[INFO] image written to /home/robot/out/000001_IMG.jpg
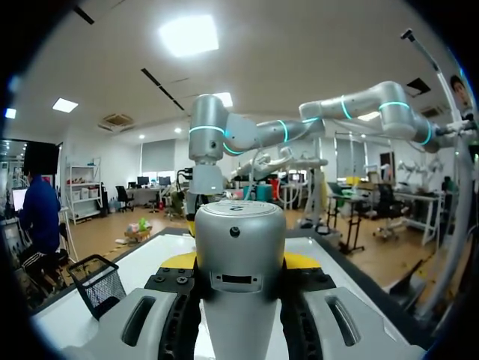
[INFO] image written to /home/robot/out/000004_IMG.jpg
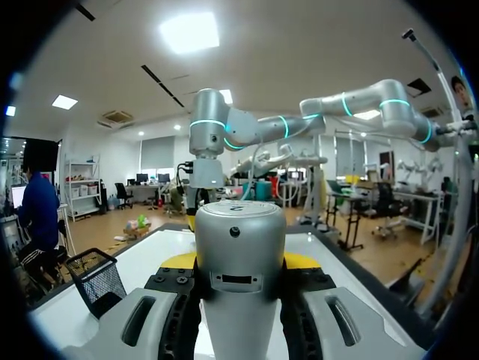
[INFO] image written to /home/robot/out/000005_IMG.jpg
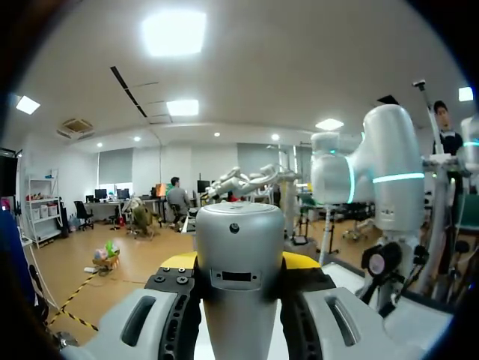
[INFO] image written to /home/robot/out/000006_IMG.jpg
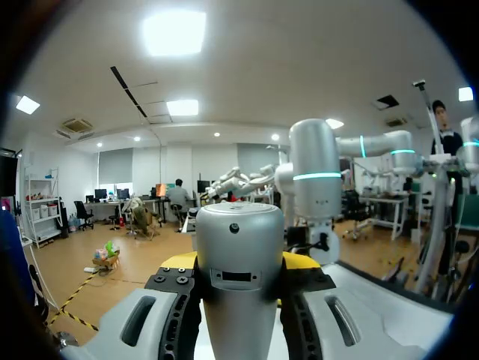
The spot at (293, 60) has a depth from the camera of 1.5 m.
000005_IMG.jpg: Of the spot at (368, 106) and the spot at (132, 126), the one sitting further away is the spot at (132, 126).
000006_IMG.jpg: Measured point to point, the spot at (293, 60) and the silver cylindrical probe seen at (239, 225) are 2.2 m apart.
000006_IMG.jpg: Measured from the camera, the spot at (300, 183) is 0.3 m away.
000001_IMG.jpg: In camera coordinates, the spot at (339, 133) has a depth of 3.8 m.
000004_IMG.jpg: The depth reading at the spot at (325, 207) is 2.3 m.
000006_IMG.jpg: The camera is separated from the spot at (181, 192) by 3.9 m.
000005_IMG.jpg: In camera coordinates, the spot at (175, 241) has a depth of 2.9 m.
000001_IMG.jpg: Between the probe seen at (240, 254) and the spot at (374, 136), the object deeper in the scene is the spot at (374, 136).
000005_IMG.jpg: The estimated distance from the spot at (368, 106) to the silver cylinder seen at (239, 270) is 3.9 m.
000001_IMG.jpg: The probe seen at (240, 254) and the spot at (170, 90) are 3.2 m apart.
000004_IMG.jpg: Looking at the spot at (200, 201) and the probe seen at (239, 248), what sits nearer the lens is the probe seen at (239, 248).
